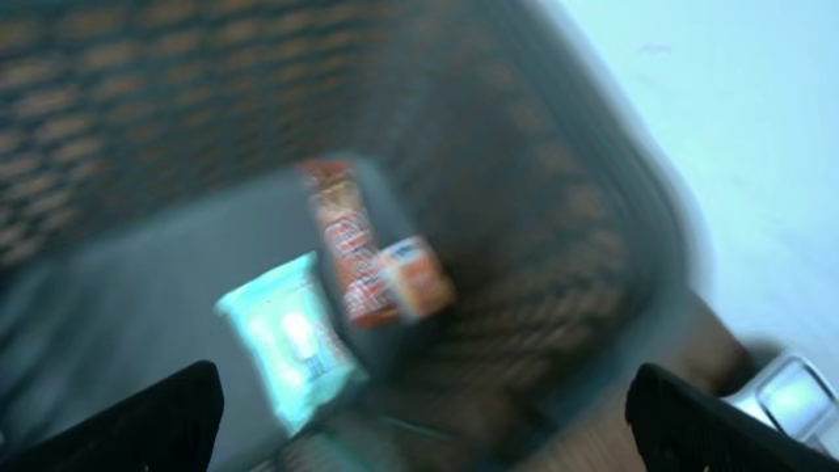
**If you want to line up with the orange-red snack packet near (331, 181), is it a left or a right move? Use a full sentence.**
To reach the orange-red snack packet near (331, 181), the hand has to go left.

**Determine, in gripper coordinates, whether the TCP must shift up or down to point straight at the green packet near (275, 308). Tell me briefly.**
It's down in the gripper's frame.

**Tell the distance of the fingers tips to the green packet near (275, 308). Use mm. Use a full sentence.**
From the end effector fingertips to the green packet near (275, 308) it is 292 millimetres.

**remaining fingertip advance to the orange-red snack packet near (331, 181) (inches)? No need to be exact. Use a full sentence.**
The fingertips would draw even with the orange-red snack packet near (331, 181) after a forward move of 13 inches.

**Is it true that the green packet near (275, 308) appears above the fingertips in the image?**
Yes.

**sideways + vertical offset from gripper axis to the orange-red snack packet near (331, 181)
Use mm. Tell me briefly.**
Move 93 millimetres left and 68 millimetres down.

